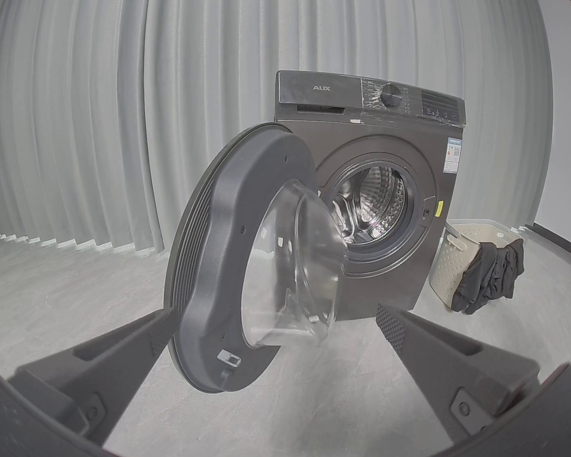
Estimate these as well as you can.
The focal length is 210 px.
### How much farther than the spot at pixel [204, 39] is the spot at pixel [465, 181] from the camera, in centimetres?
Something like 46.1 cm.

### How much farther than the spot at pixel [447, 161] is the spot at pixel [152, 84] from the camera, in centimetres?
Something like 21.3 cm.

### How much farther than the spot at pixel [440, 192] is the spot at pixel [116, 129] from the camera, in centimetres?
Something like 22.7 cm.

